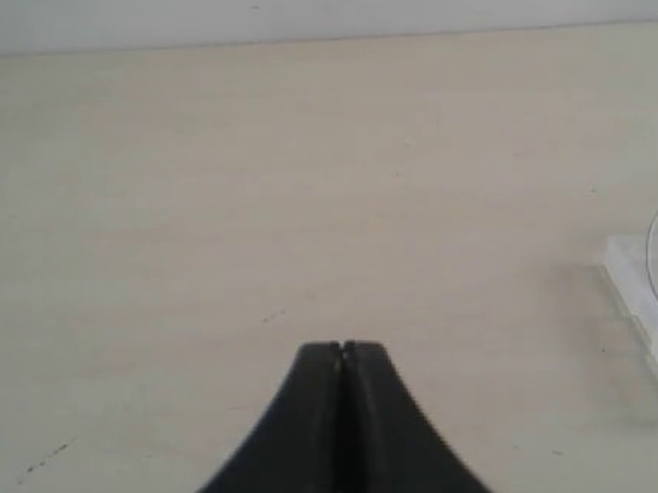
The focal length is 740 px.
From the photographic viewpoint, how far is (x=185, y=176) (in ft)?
1.576

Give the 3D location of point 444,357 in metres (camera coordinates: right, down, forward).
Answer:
(0.055, 0.052, 0.353)

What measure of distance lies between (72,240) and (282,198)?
125 millimetres

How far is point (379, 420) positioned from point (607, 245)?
0.354 metres

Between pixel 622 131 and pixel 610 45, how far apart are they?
0.492 ft

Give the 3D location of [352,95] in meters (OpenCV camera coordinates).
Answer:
(0.019, -0.118, 0.566)

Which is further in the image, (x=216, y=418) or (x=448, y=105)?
(x=448, y=105)

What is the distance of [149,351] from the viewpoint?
36.1 centimetres

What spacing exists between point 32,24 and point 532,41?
427 mm

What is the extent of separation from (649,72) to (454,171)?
8.71 inches

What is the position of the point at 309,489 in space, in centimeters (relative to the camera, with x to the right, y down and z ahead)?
(-0.2, 2.4, 7.7)

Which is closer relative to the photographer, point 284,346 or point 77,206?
point 284,346

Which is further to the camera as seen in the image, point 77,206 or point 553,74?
point 553,74

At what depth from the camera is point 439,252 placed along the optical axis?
1.353 ft

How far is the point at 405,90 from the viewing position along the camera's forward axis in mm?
568

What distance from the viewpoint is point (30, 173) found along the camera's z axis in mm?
489

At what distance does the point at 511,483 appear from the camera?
30.1 centimetres

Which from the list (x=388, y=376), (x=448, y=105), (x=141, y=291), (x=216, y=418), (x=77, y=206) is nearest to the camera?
(x=388, y=376)

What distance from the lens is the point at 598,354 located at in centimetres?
35.1

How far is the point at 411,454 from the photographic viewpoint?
0.084 m

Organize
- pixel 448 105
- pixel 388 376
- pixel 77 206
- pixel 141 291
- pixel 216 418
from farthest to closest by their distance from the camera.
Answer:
pixel 448 105 → pixel 77 206 → pixel 141 291 → pixel 216 418 → pixel 388 376

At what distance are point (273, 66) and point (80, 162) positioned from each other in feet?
0.626

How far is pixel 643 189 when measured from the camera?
1.493 ft
